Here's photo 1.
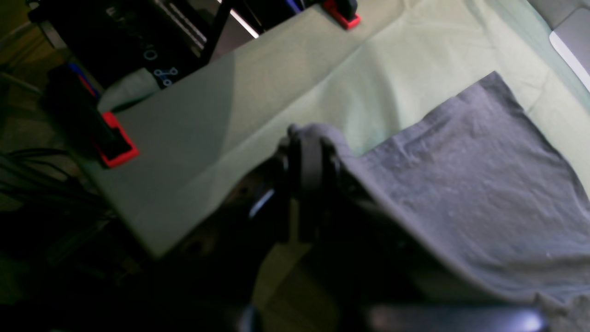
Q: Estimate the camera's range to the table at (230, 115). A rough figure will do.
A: about 11 in
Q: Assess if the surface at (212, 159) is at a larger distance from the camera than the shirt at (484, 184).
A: no
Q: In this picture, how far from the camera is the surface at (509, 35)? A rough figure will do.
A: about 17 in
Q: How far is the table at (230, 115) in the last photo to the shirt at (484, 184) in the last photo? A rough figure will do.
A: about 12 in
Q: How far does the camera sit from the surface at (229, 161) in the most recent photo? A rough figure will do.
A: about 10 in
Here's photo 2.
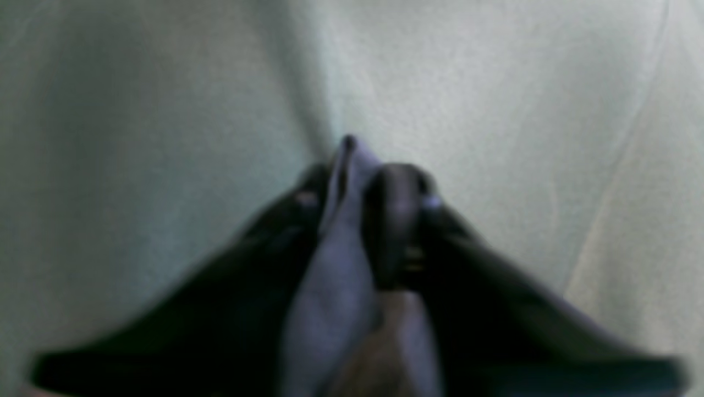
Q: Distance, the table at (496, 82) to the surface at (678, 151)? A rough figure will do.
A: about 4 in
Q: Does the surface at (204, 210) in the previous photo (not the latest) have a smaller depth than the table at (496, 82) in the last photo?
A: no
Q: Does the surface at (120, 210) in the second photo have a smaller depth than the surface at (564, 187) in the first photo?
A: yes
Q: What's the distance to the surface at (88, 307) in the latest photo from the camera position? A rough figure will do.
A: about 4 in
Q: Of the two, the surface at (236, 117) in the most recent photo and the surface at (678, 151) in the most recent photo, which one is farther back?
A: the surface at (678, 151) in the most recent photo
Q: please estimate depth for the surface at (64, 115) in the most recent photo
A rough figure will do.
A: about 4 in
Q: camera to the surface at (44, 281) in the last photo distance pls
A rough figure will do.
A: about 4 in
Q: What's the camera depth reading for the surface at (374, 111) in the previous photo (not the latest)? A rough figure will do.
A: about 12 in
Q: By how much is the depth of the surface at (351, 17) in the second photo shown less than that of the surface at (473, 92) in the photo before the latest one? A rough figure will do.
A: 9 in
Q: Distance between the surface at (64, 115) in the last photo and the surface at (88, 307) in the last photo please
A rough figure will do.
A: about 3 in
